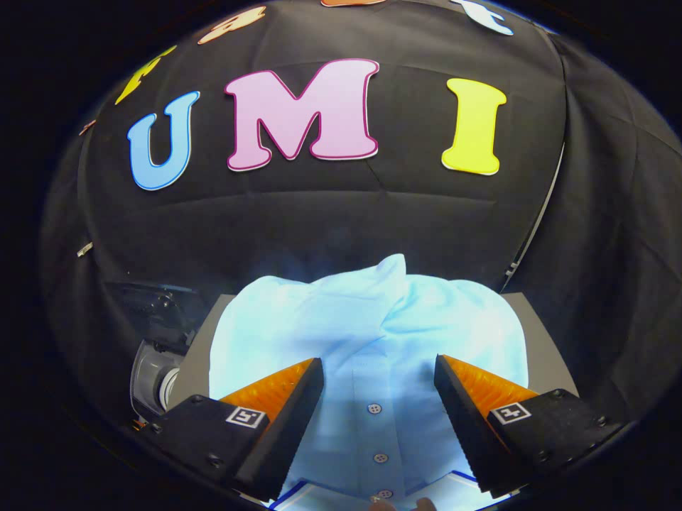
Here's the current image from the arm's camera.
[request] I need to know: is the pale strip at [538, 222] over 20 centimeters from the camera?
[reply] yes
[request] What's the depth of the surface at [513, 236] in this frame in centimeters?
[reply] about 53.8 centimeters
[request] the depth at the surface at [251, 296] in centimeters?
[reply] about 21.9 centimeters
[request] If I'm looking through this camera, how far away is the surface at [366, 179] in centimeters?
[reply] about 49.2 centimeters
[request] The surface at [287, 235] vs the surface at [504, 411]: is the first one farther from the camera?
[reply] yes
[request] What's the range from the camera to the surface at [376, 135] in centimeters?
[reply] about 43.1 centimeters
